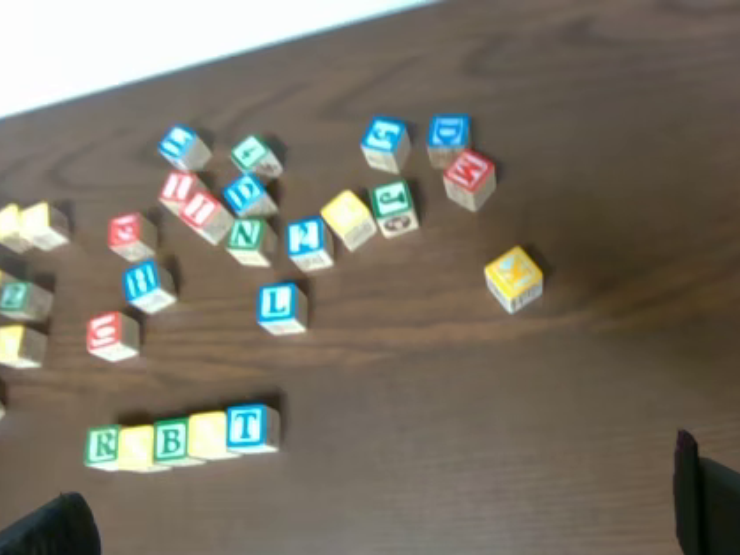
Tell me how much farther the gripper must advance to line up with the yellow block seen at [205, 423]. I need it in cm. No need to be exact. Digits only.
28
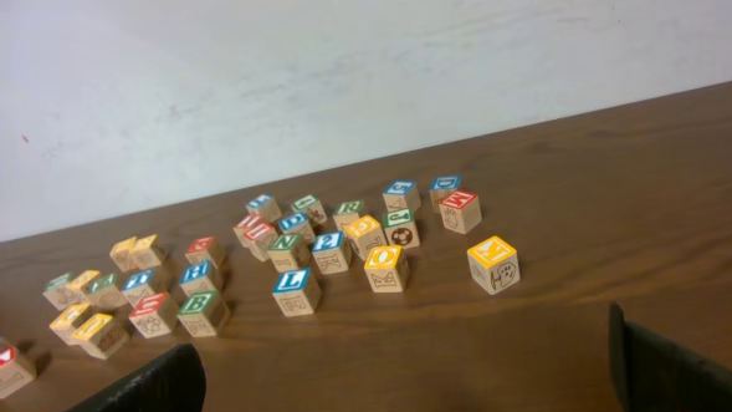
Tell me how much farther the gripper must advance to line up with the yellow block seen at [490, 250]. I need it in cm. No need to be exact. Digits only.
22
